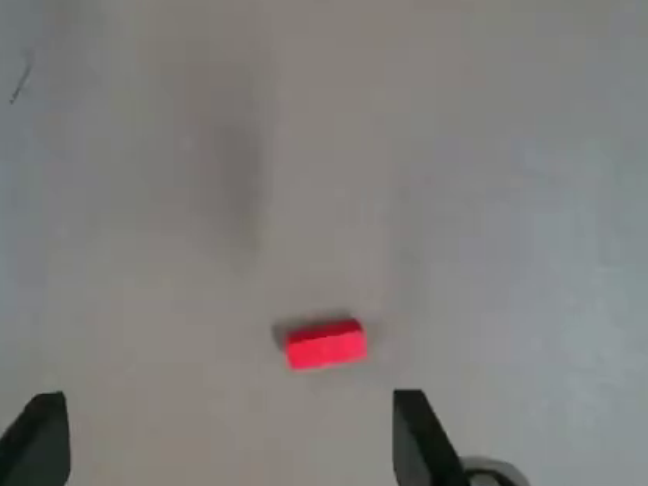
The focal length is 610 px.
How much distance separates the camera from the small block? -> 24.2cm
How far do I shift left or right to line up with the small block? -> Right by 3.2cm
